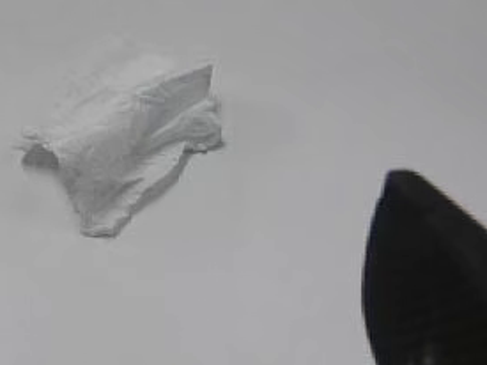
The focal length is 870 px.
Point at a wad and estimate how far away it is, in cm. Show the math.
Position in the image: (126, 128)
Edges: (61, 178), (193, 66)
Apparent size = sqrt((193 - 61)**2 + (178 - 66)**2) = 173 px
Real size ~ 7.5 cm
Distance from the camera = focal length * real size / apparent size = 870 * 7.5 / 173 = 37.7 cm
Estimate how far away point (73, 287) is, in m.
0.33
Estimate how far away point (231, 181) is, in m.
0.36
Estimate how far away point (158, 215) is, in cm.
35.1
